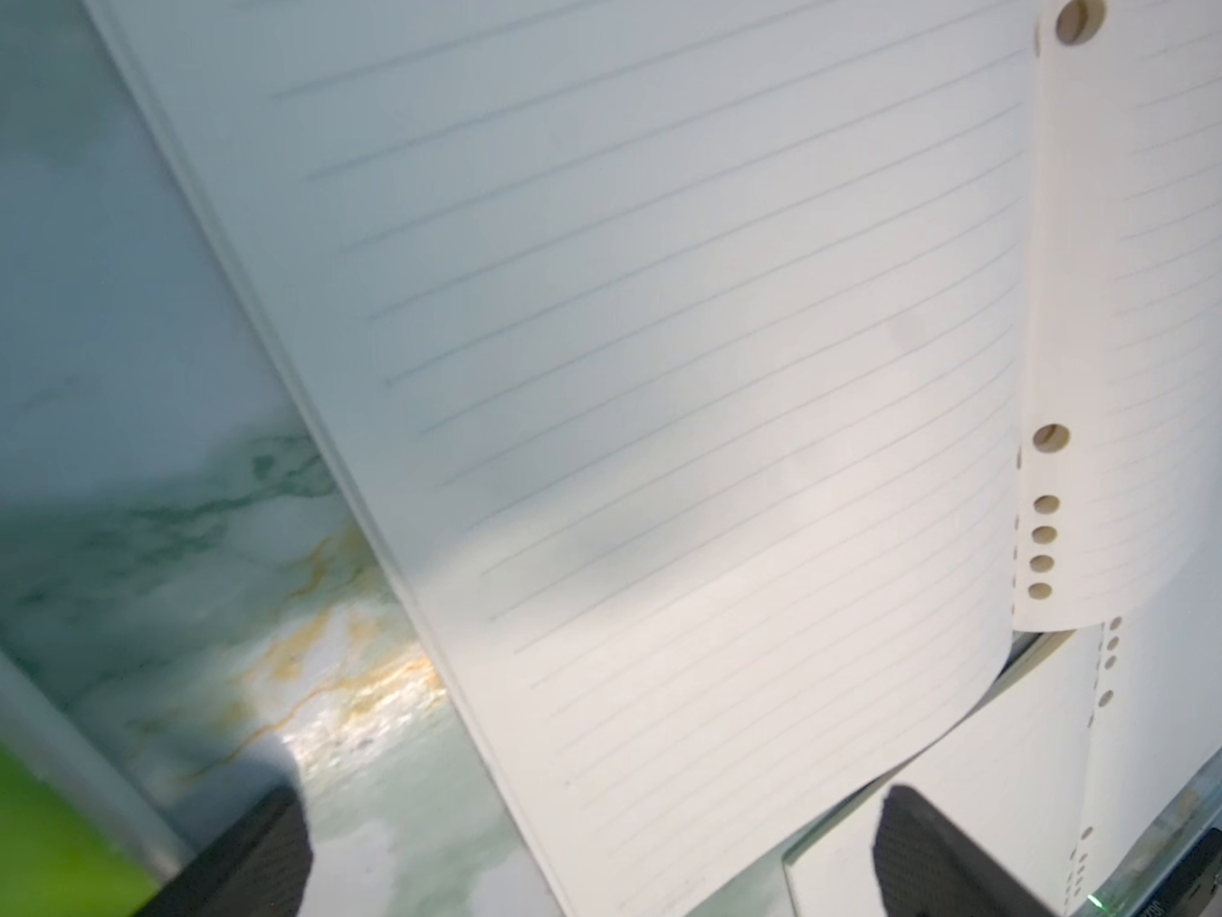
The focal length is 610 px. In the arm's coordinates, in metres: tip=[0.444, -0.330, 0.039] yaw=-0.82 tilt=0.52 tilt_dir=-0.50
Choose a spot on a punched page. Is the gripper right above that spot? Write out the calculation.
Punched page: pixel (1192, 106)
Where the gripper would land: (525, 738)
Offset right in the picture ≈ 0.167 m
Offset up in the picture ≈ 0.110 m
Picture right, in the arm's axes = (cos(yaw), sin(yaw)) = (cos(-0.82), sin(-0.82)) = (0.682, -0.731)
Picture up, in the arm's axes = (-sin(yaw), cos(yaw)) = (0.731, 0.682)
Move = offset right × picture right + offset up × picture up = 0.167 × (0.682, -0.731) + 0.110 × (0.731, 0.682) = (0.194, -0.047) m
Goal = tip + move = (0.444, -0.330) + (0.194, -0.047) = (0.638, -0.377) m
Length of the move = √(0.194² + (-0.047)²) = 0.200 m
Lined up (within 0.02 m)? 0.200 ≥ 0.02, so no
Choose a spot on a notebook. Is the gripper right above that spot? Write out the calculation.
Notebook: pixel (763, 291)
Where the gripper would land: (525, 738)
Offset right in the picture ≈ 0.044 m
Offset up in the picture ≈ 0.074 m
Picture right, in the arm's axes = (cos(yaw), sin(yaw)) = (cos(-0.82), sin(-0.82)) = (0.682, -0.731)
Picture up, in the arm's axes = (-sin(yaw), cos(yaw)) = (0.731, 0.682)
Move = offset right × picture right + offset up × picture up = 0.044 × (0.682, -0.731) + 0.074 × (0.731, 0.682) = (0.084, 0.018) m
Goal = tip + move = (0.444, -0.330) + (0.084, 0.018) = (0.528, -0.312) m
Length of the move = √(0.084² + 0.018²) = 0.086 m
Lined up (within 0.02 m)? 0.086 ≥ 0.02, so no
